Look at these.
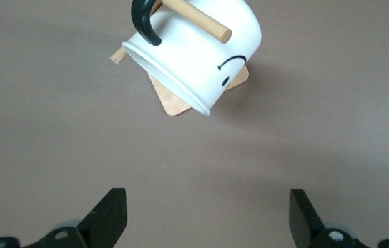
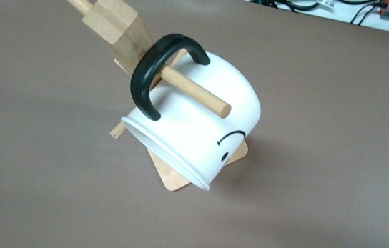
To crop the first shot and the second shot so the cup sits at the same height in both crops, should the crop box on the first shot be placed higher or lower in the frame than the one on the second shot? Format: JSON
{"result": "higher"}

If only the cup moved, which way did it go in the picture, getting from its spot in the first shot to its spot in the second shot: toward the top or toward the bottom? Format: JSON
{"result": "toward the bottom"}

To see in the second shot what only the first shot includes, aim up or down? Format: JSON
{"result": "down"}

